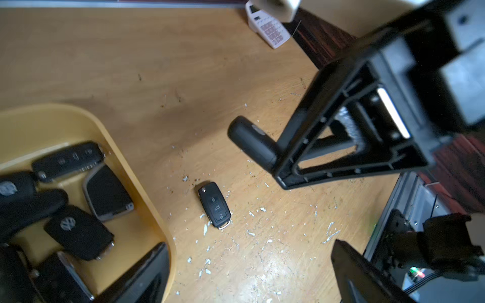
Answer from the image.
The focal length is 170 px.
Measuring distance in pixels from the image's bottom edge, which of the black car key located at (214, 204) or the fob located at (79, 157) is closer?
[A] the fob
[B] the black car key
B
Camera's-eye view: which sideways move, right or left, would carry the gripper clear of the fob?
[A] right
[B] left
A
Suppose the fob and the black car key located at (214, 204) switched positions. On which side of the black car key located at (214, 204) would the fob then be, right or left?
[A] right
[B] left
A
